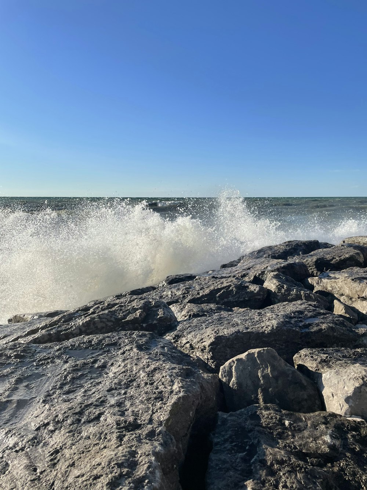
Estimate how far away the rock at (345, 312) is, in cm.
362.9
